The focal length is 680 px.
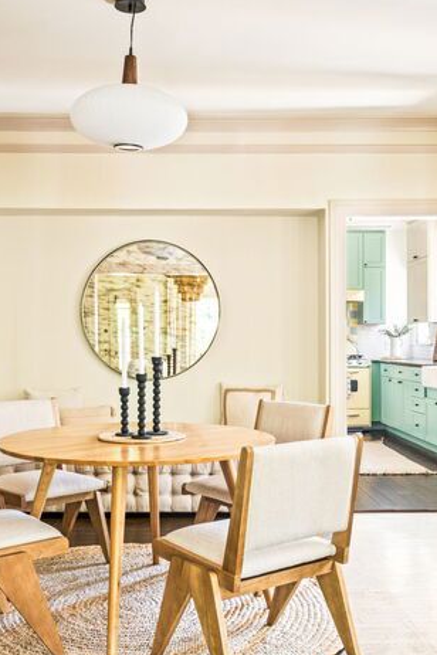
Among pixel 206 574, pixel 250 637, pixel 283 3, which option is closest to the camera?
pixel 206 574

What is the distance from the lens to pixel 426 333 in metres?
8.03

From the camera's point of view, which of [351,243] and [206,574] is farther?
[351,243]

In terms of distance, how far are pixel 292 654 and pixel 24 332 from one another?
10.0 ft

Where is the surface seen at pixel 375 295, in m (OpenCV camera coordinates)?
(1.92, -0.39, 8.44)

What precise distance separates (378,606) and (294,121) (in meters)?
3.10

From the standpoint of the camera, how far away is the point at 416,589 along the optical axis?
3.13m

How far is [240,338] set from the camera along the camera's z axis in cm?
484

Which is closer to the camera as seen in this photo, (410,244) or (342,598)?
(342,598)

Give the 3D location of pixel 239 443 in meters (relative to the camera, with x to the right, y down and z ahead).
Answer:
(0.08, 0.46, 2.74)

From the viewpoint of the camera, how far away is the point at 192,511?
4.43m

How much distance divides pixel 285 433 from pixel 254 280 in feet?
5.50

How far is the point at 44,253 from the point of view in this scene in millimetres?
4780

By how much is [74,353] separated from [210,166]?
160 centimetres

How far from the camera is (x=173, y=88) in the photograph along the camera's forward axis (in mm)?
4128

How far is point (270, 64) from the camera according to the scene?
3745 millimetres

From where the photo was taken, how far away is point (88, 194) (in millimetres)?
4582

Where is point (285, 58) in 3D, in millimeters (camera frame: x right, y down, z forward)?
(357, -1432, 3675)

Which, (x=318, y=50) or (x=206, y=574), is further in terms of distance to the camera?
(x=318, y=50)

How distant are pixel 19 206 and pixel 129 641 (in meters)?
3.02

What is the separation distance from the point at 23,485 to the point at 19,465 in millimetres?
939

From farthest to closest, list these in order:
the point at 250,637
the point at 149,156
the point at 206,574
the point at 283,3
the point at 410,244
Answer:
1. the point at 410,244
2. the point at 149,156
3. the point at 283,3
4. the point at 250,637
5. the point at 206,574

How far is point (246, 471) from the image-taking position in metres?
1.94
